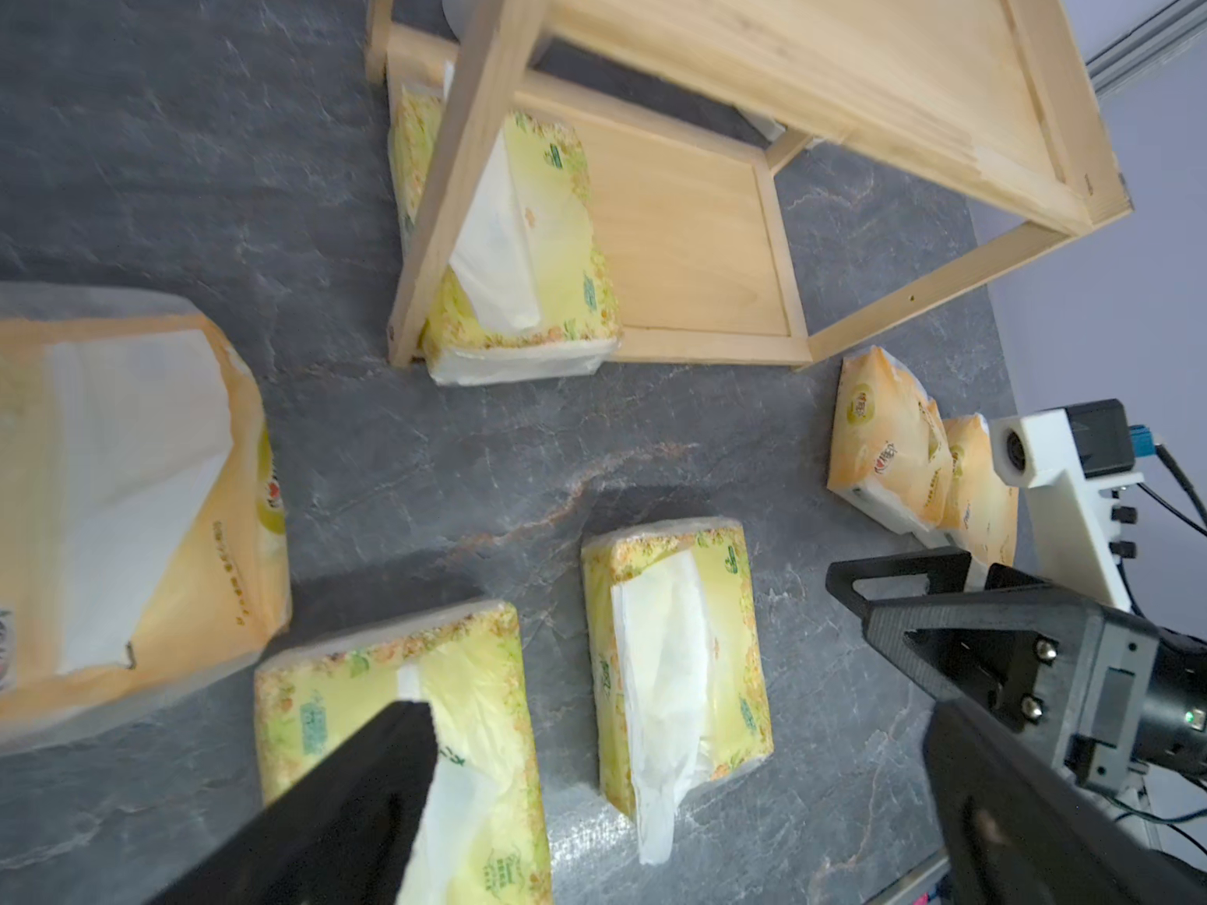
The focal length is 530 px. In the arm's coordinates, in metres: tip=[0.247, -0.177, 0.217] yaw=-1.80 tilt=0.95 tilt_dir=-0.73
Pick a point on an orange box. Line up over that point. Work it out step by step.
Orange box: pixel (79, 489)
Spot straight below the gripper: (459, 667)
Error right in the picture ≈ -0.130 m
Error up in the picture ≈ 0.058 m
Picture right, in the arm's axes = (cos(yaw), sin(yaw)) = (cos(-1.80), sin(-1.80)) = (-0.227, -0.974)
Picture up, in the arm's axes = (-sin(yaw), cos(yaw)) = (0.974, -0.227)
Move = error right · picture right + error up · picture up = -0.130 · (-0.227, -0.974) + 0.058 · (0.974, -0.227) = (0.086, 0.113) m
New position = tip + move = (0.247, -0.177) + (0.086, 0.113) = (0.333, -0.064) m
Length of the move = √(0.086² + 0.113²) = 0.142 m
Lined up before moving (within 0.02 m)? 0.142 ≥ 0.02, so no
